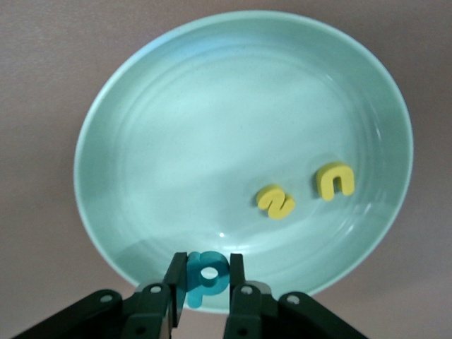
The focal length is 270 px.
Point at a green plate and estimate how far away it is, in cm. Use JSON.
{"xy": [177, 126], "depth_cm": 16.4}
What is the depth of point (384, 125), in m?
0.160
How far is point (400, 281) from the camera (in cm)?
24.7
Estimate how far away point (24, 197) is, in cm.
18.1
